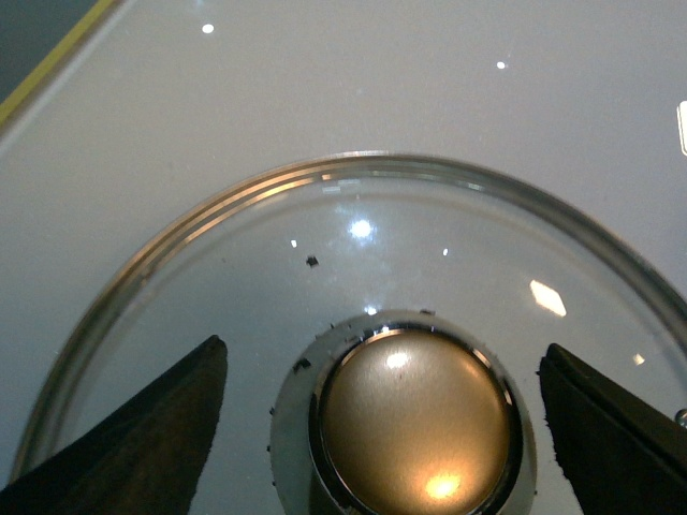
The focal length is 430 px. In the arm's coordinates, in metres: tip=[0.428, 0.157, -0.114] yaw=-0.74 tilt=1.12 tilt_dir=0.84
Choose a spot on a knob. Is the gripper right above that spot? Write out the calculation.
Knob: at (418, 424)
Where the gripper would land: (380, 354)
Gap right in the image ≈ 0.006 m
Gap up in the image ≈ -0.017 m
Image right, in the arm's axes = (cos(yaw), sin(yaw)) = (cos(-0.74), sin(-0.74)) = (0.738, -0.674)
Image up, in the arm's axes = (-sin(yaw), cos(yaw)) = (0.674, 0.738)
Move = gap right * image right + gap up * image up = 0.006 * (0.738, -0.674) + (-0.017) * (0.674, 0.738) = (-0.007, -0.017) m
Goal = tip + move = (0.428, 0.157) + (-0.007, -0.017) = (0.421, 0.140) m
Length of the move = sqrt((-0.007)^2 + (-0.017)^2) = 0.018 m
Lined up (within 0.02 m)? 0.018 < 0.02, so yes
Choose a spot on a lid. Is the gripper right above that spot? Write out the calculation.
Lid: at (216, 279)
Where the gripper would land: (380, 354)
Gap right in the image ≈ -0.061 m
Gap up in the image ≈ 0.054 m
Image right, in the arm's axes = (cos(yaw), sin(yaw)) = (cos(-0.74), sin(-0.74)) = (0.738, -0.674)
Image up, in the arm's axes = (-sin(yaw), cos(yaw)) = (0.674, 0.738)
Move = gap right * image right + gap up * image up = -0.061 * (0.738, -0.674) + 0.054 * (0.674, 0.738) = (-0.009, 0.081) m
Goal = tip + move = (0.428, 0.157) + (-0.009, 0.081) = (0.419, 0.238) m
Length of the move = sqrt((-0.009)^2 + 0.081^2) = 0.081 m
Lined up (within 0.02 m)? 0.081 >= 0.02, so no
